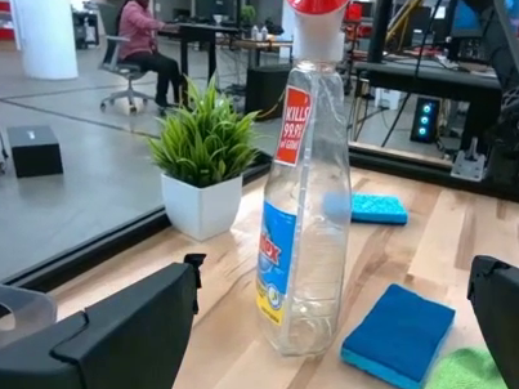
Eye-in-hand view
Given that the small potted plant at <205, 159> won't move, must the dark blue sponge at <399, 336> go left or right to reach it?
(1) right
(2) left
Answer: (2) left
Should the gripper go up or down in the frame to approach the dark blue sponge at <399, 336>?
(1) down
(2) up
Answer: (1) down
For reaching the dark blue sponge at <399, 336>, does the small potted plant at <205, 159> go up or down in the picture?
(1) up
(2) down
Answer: (2) down
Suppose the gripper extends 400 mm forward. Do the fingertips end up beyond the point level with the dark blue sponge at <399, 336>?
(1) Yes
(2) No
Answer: (1) Yes
